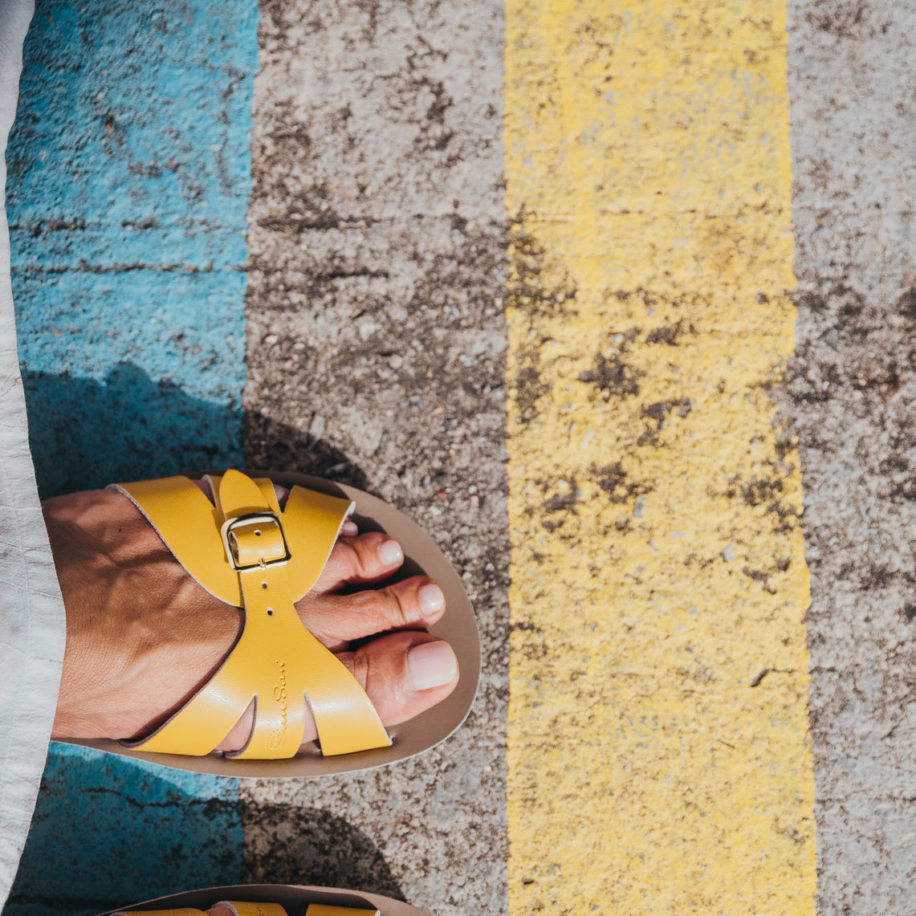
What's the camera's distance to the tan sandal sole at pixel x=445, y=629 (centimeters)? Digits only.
41.6
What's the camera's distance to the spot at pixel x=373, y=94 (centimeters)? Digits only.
43.6
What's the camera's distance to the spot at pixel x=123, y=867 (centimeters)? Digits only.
42.8
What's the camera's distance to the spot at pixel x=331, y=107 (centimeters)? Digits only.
43.7
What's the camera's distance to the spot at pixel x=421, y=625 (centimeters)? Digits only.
41.6
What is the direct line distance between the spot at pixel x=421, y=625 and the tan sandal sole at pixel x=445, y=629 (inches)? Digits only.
0.3
